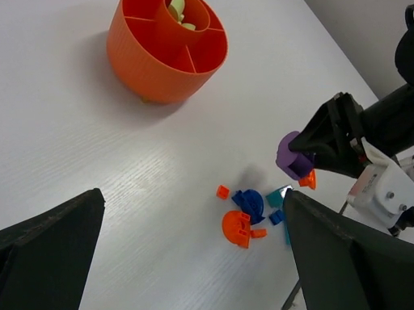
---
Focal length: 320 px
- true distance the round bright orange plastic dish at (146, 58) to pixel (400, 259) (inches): 13
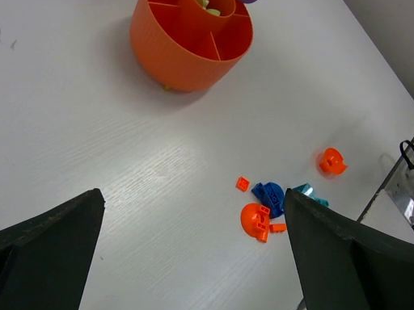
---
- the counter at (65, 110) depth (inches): 14
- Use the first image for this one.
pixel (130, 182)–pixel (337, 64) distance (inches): 25
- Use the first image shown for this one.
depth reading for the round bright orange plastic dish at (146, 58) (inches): 14
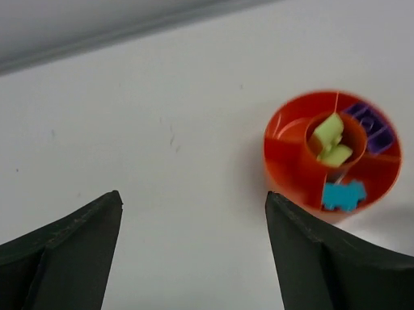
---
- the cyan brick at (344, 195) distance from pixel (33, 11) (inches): 22
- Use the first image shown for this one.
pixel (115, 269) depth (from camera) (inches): 13
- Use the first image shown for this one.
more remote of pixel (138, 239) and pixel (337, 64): pixel (337, 64)
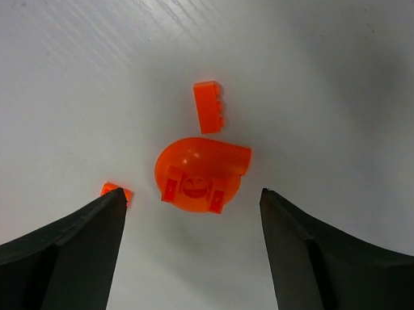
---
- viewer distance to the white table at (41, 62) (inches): 6
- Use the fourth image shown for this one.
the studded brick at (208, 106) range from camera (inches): 6
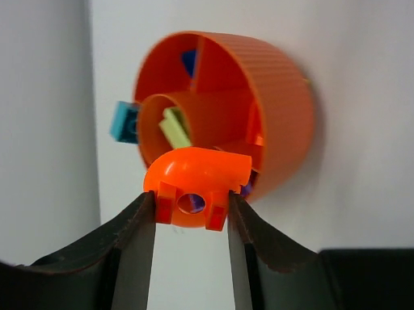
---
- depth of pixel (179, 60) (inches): 12
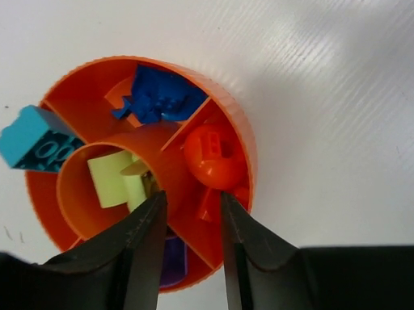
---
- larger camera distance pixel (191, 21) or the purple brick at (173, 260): pixel (191, 21)
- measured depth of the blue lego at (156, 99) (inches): 9
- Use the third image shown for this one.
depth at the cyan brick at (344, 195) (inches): 12
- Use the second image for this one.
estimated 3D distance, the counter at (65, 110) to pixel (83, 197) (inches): 10
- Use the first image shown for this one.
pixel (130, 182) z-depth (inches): 15
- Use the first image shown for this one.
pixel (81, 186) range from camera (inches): 14
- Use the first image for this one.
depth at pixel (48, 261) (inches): 4
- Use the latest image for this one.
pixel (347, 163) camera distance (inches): 10
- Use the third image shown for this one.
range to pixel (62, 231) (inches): 4
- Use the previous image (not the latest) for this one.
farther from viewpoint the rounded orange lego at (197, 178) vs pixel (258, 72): pixel (258, 72)
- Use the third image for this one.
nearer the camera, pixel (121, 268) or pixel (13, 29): pixel (121, 268)
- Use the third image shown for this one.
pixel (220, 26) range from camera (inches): 22
